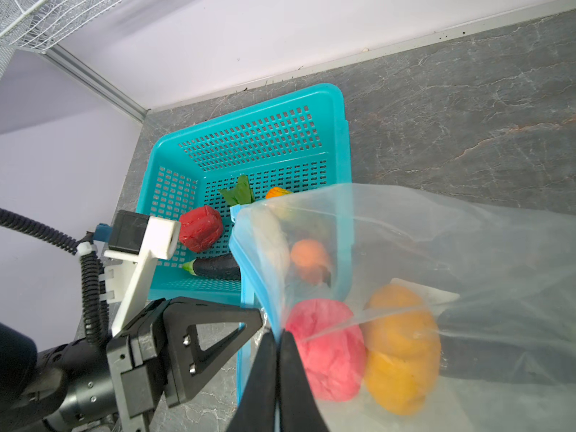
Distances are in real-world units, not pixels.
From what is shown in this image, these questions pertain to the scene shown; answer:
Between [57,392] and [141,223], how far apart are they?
0.114 m

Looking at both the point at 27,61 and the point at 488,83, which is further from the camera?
the point at 27,61

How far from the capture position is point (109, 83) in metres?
0.619

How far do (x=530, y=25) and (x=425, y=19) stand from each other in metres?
0.132

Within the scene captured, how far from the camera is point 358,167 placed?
1.238 ft

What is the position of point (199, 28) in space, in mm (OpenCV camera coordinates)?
(-172, -341, 448)

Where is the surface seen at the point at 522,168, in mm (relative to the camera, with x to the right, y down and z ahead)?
(275, -53, 297)

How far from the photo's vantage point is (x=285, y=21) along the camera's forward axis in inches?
16.50

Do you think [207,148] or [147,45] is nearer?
[207,148]

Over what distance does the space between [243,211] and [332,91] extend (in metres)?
0.247

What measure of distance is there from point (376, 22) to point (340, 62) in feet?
0.254

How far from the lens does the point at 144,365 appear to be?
159 millimetres

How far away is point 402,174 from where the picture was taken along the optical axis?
348mm

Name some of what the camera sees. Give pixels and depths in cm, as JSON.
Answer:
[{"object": "dark aubergine", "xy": [218, 267], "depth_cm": 38.1}, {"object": "teal basket", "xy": [251, 149], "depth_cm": 41.6}]

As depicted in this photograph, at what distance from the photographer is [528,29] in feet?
1.097

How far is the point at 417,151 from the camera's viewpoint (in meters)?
0.349

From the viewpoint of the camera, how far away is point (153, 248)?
7.45 inches

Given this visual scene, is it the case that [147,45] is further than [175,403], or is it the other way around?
[147,45]
